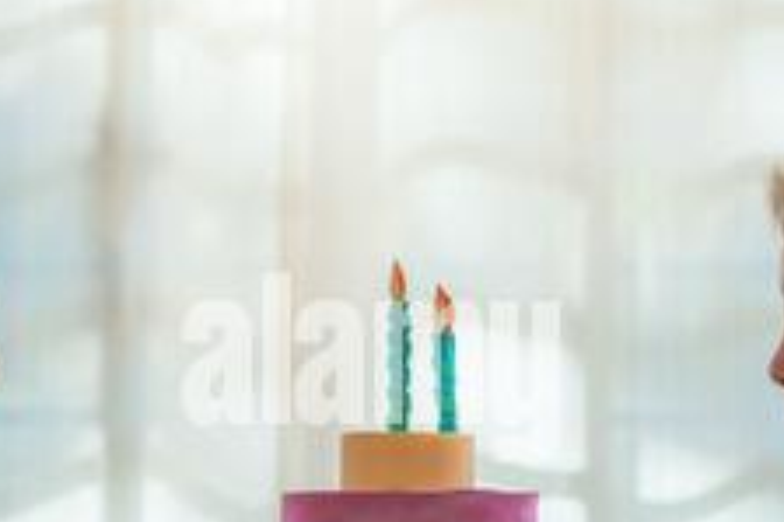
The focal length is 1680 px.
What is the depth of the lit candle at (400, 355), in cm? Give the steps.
Endpoints: (399, 261), (399, 431)
True size: about 15.4 cm
Size in the image = 431 - 261 = 170 px
Distance from the camera = focal length * true size / size in the image = 1680 * 15.4 / 170 = 152.2 cm
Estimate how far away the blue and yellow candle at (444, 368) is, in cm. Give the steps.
Endpoints: (445, 287), (447, 434)
True size: about 13.4 cm
Size in the image = sqrt((447 - 445)^2 + (434 - 287)^2) = 147 px
Distance from the camera = focal length * true size / size in the image = 1680 * 13.4 / 147 = 153.1 cm
